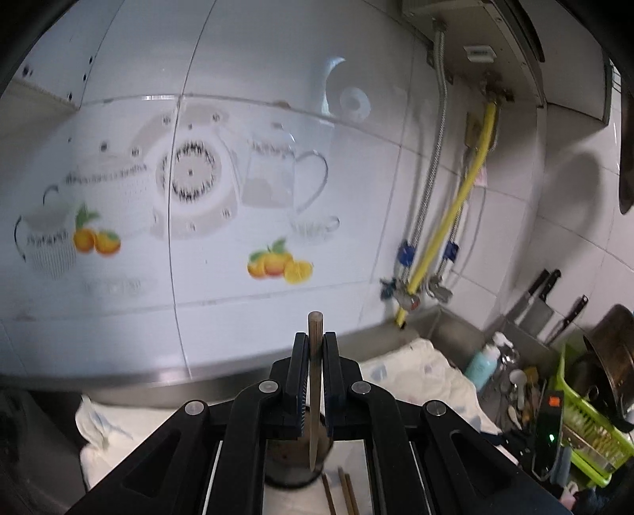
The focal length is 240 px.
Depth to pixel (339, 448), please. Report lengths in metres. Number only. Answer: 0.334
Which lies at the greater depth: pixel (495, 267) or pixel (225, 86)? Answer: pixel (495, 267)
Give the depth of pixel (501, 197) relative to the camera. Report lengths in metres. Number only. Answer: 0.448
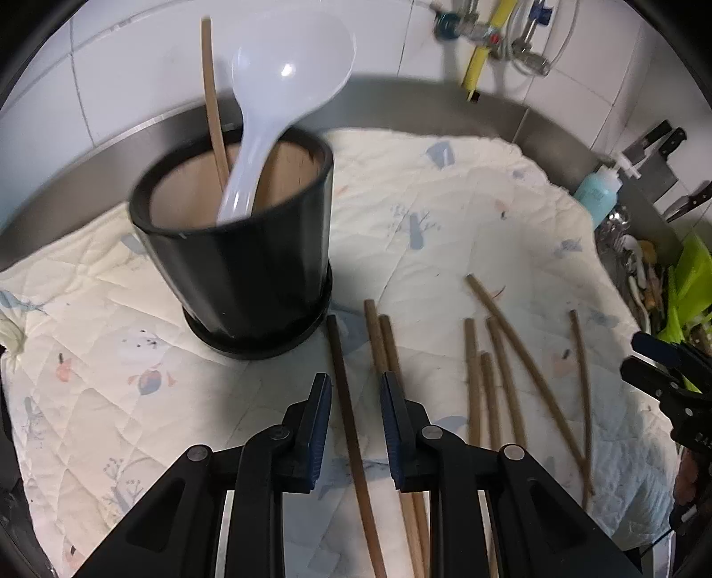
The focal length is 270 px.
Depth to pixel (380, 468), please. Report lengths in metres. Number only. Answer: 0.143
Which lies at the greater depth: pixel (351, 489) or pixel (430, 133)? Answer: pixel (430, 133)
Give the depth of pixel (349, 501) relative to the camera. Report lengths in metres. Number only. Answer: 0.131
